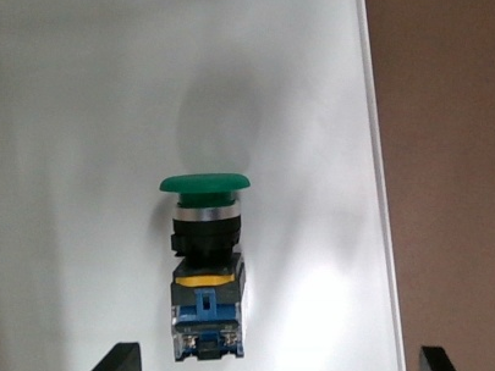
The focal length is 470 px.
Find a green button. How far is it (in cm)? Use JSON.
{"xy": [205, 265], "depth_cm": 21.1}
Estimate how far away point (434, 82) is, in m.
0.307
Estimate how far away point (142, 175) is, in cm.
23.9
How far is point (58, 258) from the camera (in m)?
0.239
